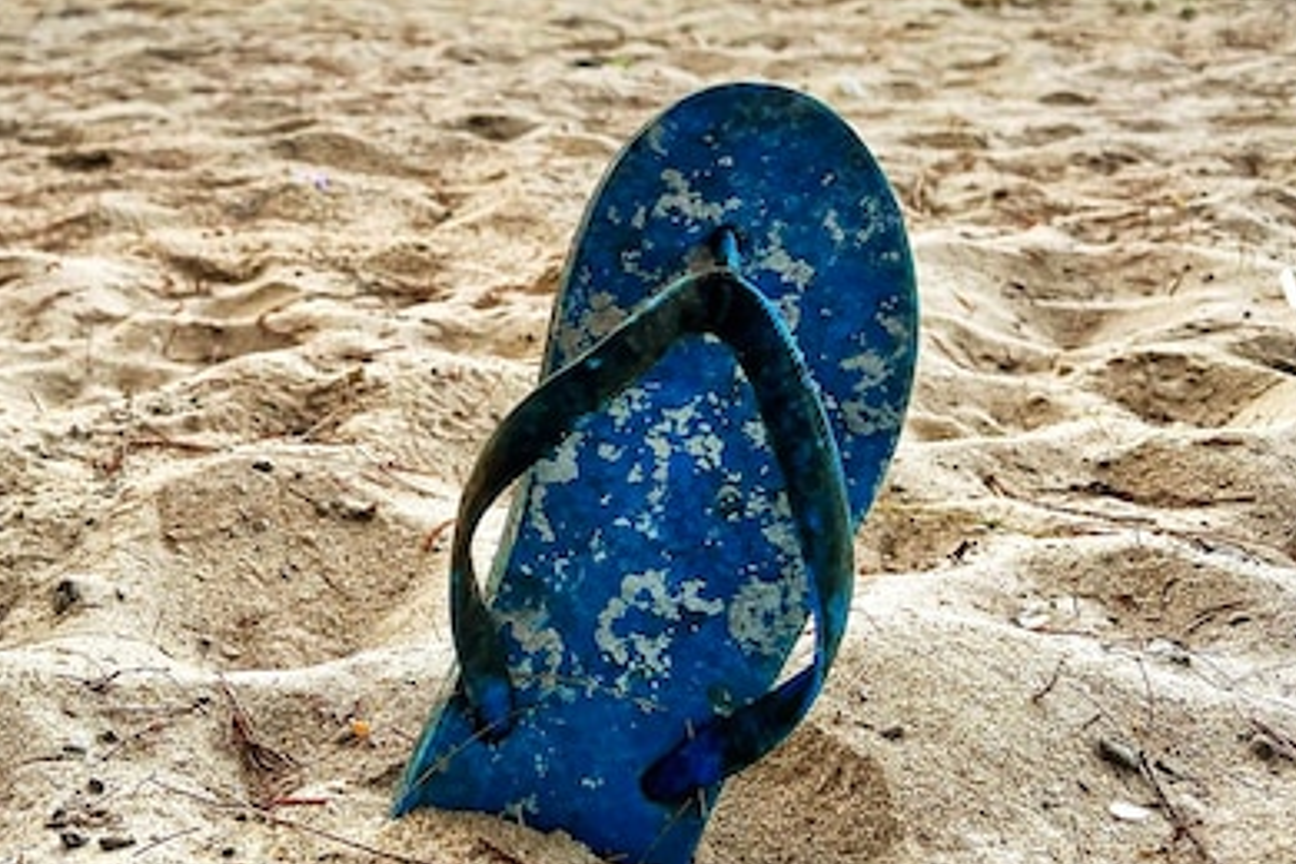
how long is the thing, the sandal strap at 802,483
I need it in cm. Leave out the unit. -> 12.2
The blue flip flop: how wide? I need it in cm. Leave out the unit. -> 9.2
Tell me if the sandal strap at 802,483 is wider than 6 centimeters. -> Yes
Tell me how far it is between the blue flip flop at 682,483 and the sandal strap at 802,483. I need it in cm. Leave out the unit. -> 8.2
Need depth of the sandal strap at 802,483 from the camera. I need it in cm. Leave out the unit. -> 53.9
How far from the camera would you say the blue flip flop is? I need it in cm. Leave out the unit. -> 61.8
